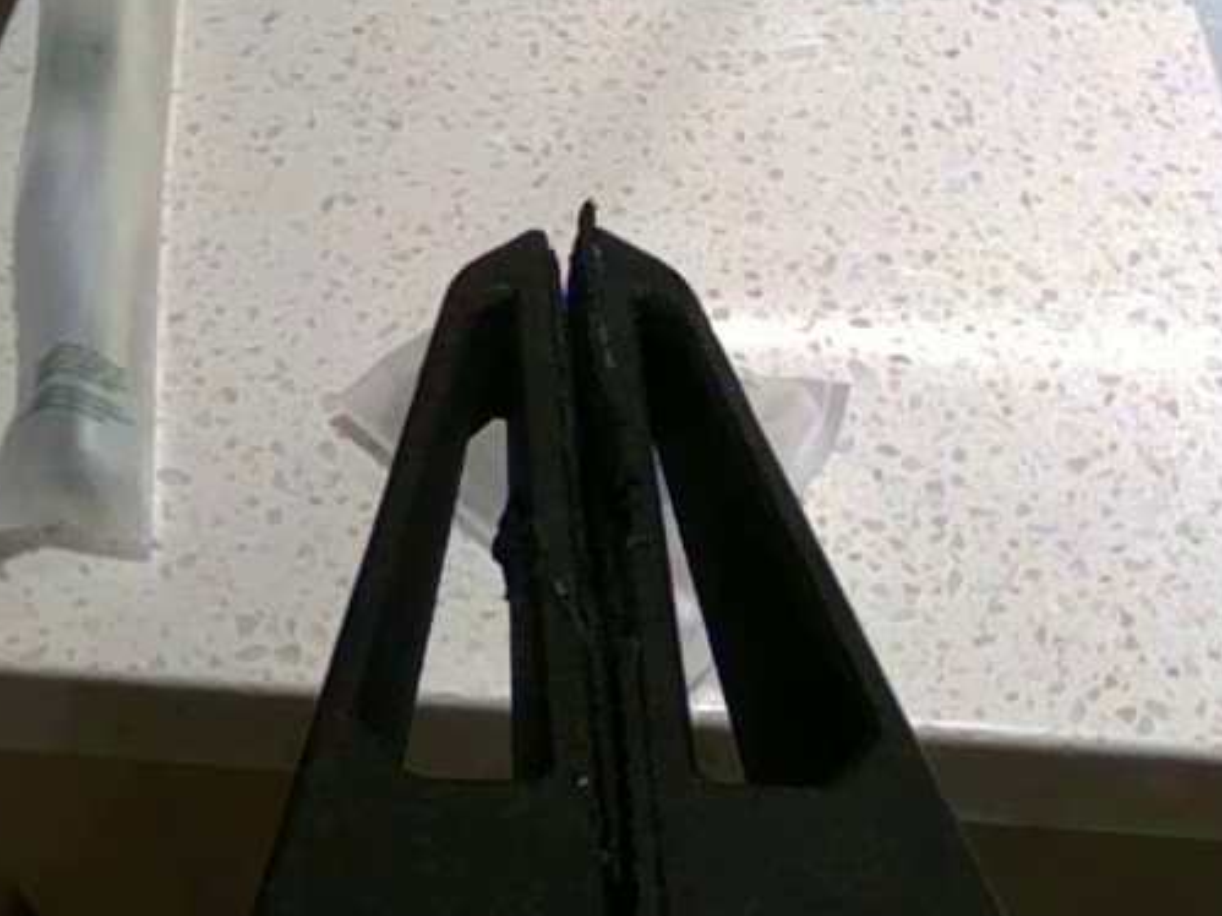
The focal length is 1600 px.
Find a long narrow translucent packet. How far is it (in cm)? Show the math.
Location: (82, 226)
Edges: (12, 227), (156, 234)
Span in pixels = √((156 − 12)² + (234 − 227)²) = 144 px
Real span ≈ 3.2 cm
Distance from the camera = focal length × real span / span in pixels = 1600 × 3.2 / 144 = 35.6 cm
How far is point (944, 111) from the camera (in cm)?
39.2
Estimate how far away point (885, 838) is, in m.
0.08
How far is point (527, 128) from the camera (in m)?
0.39
